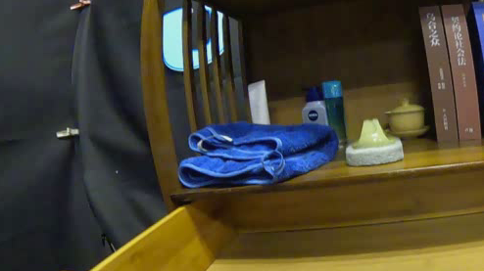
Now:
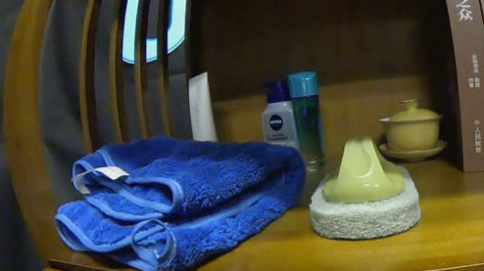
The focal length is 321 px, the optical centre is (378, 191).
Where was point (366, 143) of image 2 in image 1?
[375, 120]
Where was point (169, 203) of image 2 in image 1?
[271, 149]
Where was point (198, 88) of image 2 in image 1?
[257, 91]
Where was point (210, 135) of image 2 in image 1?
[266, 124]
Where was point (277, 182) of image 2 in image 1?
[324, 146]
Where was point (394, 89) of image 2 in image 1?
[393, 91]
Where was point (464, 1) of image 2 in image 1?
[434, 32]
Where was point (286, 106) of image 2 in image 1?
[320, 104]
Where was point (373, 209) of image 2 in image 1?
[378, 149]
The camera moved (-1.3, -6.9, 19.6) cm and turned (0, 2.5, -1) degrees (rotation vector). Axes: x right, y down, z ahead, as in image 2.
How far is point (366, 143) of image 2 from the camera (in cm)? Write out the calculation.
Same point in image 1: (375, 120)
Lens distortion: too large to triangulate
Depth ≈ 21.8 cm
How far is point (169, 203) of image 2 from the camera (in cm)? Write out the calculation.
Same point in image 1: (271, 149)
Lens distortion: too large to triangulate
Depth ≈ 17.0 cm
